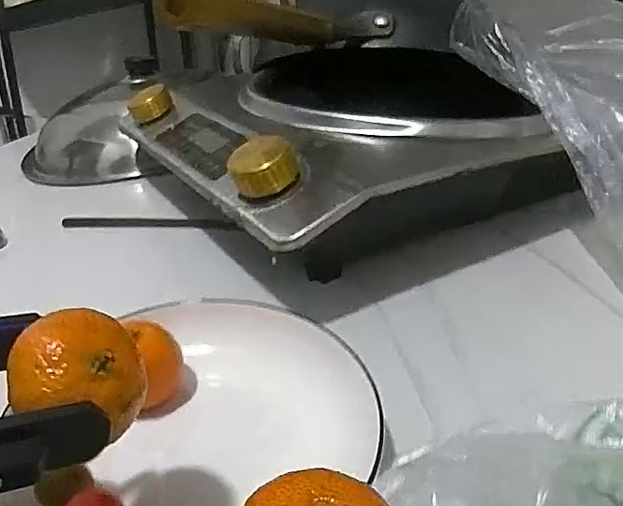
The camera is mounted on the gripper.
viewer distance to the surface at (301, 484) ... 0.110 metres
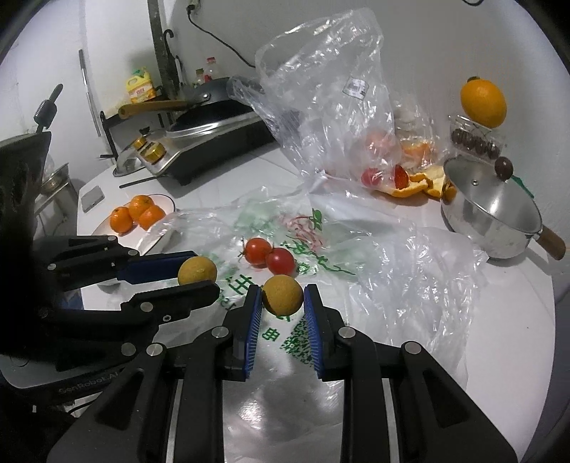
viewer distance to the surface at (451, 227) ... 0.225 metres
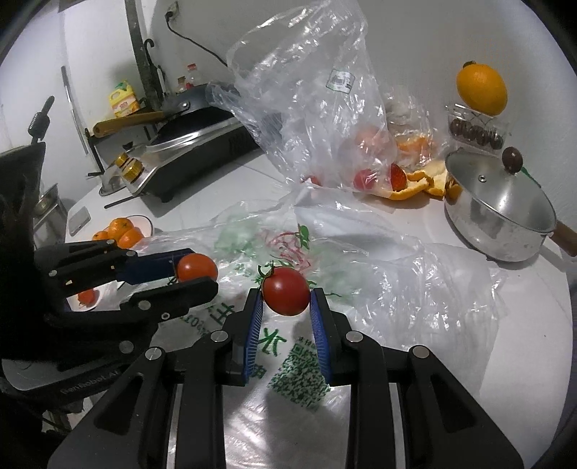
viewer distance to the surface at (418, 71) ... 0.304 metres
